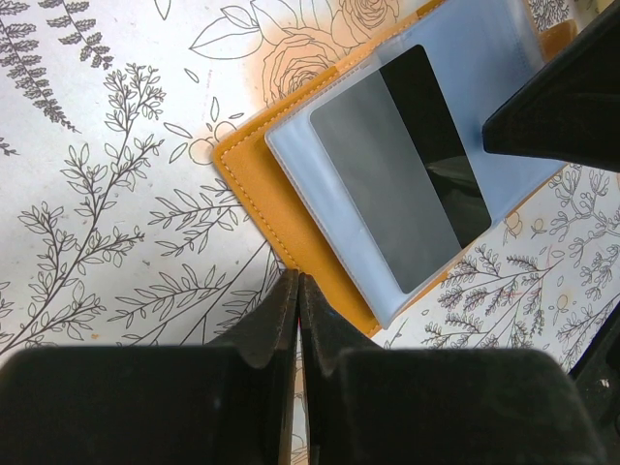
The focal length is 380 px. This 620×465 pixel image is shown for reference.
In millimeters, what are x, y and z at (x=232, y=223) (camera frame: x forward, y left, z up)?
(140, 26, 5)

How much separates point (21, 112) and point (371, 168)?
115mm

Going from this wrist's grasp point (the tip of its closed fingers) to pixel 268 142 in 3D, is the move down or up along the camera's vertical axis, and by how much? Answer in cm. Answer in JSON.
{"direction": "up", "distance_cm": 5.0}

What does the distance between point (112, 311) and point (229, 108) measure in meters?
0.081

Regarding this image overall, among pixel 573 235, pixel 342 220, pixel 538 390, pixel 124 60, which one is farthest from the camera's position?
pixel 573 235

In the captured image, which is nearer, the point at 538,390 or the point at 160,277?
the point at 538,390

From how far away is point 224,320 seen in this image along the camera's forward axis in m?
0.145

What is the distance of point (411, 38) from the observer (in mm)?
143

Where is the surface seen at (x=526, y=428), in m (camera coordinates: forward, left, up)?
(0.030, -0.018, -0.015)

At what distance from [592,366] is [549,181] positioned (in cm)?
13.5

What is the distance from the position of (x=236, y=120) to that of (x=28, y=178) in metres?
0.068

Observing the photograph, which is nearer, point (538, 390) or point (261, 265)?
point (538, 390)

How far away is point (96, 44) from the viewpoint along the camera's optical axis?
0.379 ft

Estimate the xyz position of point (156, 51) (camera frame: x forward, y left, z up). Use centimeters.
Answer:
(12.2, 4.8, 6.0)

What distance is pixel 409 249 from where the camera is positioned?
15.7cm

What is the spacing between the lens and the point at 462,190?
16.1 centimetres

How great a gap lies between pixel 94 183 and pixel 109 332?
0.167 feet

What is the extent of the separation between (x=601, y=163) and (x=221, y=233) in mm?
133

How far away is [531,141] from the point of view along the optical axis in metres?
0.141

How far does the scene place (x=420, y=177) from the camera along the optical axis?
0.502 feet

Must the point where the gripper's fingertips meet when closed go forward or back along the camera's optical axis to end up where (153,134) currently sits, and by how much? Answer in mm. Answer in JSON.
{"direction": "back", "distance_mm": 24}

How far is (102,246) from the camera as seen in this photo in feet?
0.409

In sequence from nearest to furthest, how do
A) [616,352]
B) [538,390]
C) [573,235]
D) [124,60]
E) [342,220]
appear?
1. [538,390]
2. [124,60]
3. [342,220]
4. [573,235]
5. [616,352]

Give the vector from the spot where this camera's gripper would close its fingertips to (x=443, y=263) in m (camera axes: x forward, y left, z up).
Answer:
(0.016, -0.063, 0.006)

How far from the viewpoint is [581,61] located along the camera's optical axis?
4.56 inches

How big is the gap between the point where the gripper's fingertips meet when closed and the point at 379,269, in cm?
3.3

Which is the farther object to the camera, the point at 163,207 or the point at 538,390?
the point at 163,207
